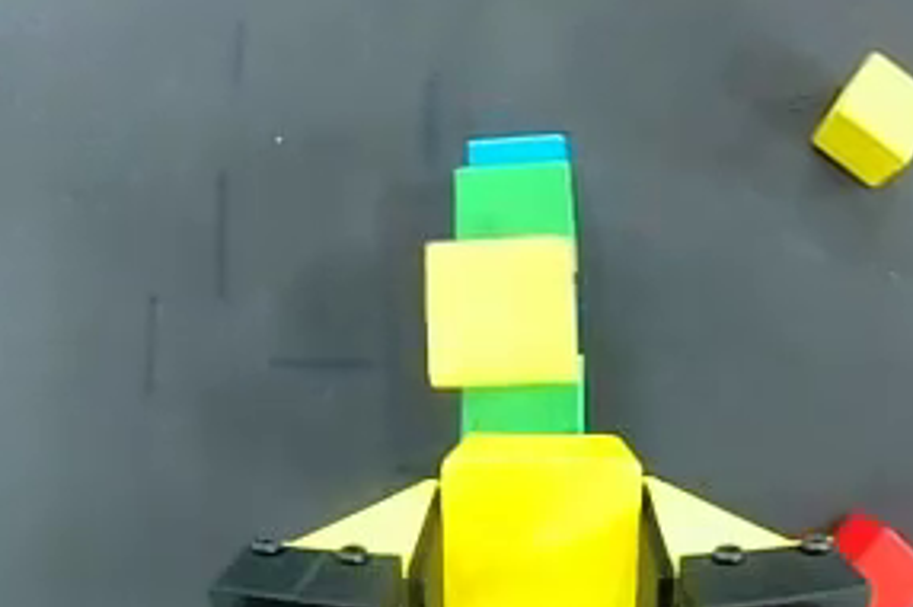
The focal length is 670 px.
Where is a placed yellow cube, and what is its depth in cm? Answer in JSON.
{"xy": [496, 298], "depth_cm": 13.9}
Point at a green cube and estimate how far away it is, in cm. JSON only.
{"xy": [496, 202], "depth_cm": 17.2}
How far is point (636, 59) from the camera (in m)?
0.244
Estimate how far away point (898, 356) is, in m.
0.213
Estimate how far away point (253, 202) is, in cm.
24.1
